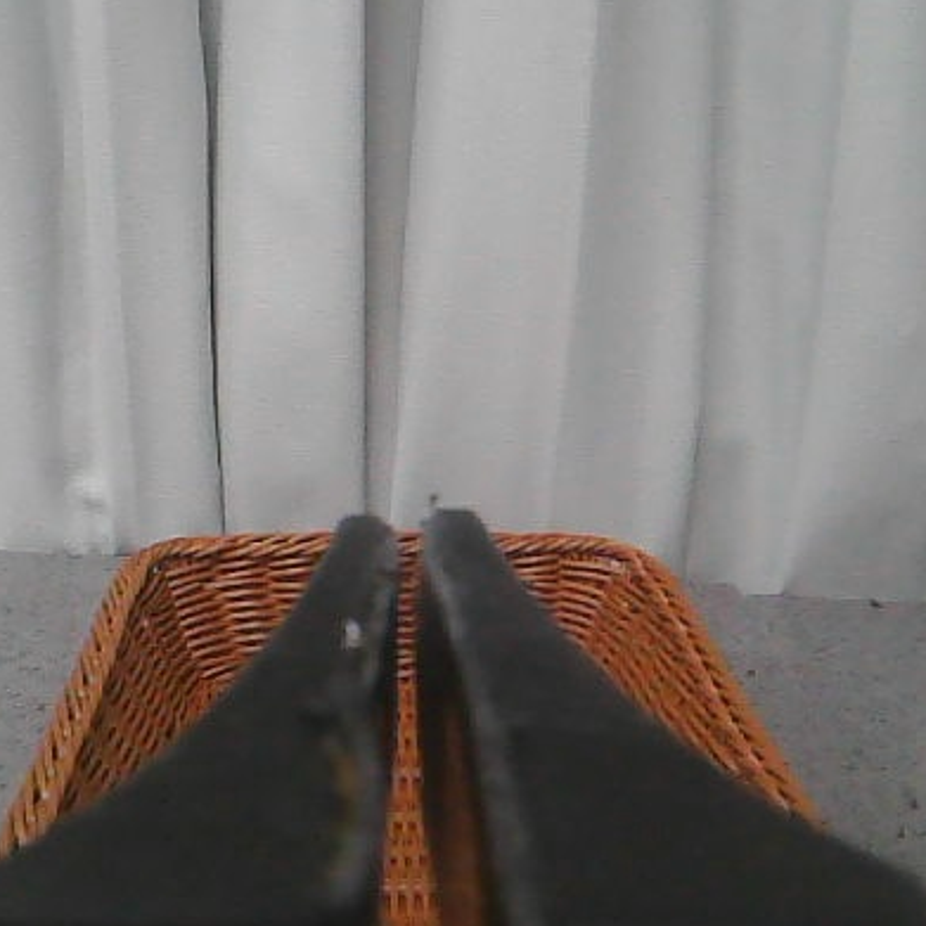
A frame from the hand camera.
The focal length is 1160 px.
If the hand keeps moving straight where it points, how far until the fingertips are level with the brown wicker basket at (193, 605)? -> 0.353 m.
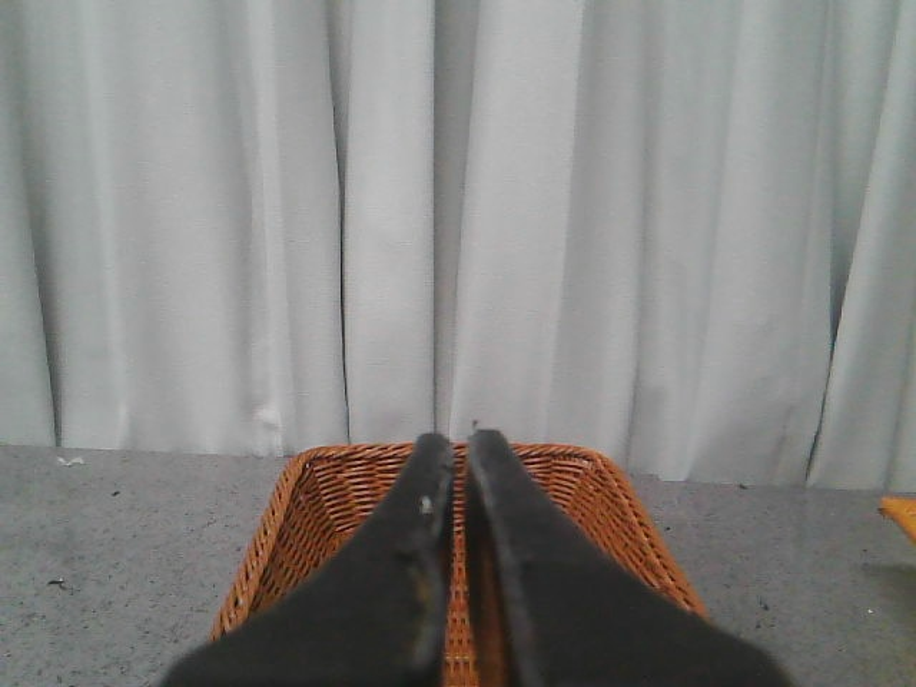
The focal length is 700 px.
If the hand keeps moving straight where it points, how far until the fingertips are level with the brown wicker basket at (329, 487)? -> 0.352 m.
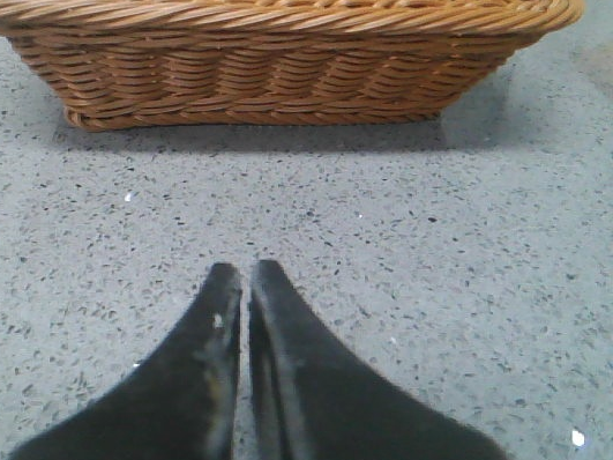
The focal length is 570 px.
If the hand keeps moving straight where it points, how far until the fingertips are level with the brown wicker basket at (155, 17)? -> 0.102 m.
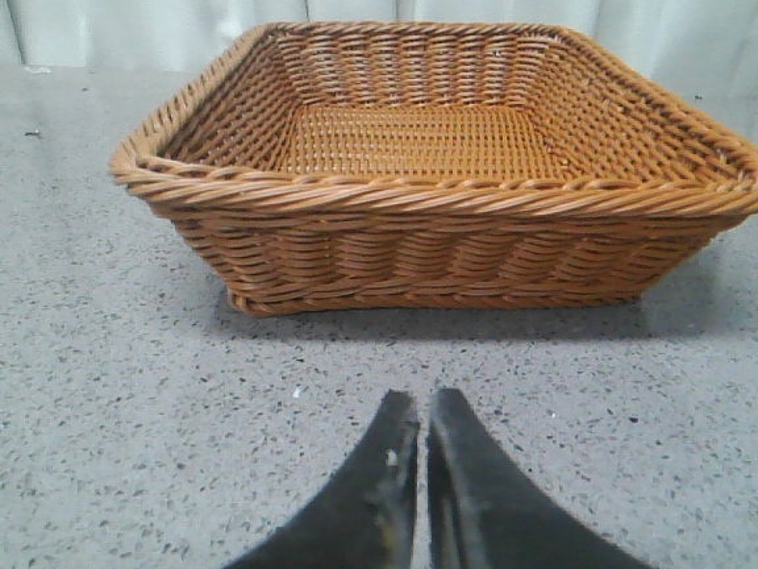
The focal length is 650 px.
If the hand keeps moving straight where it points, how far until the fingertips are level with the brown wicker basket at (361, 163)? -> 0.292 m.
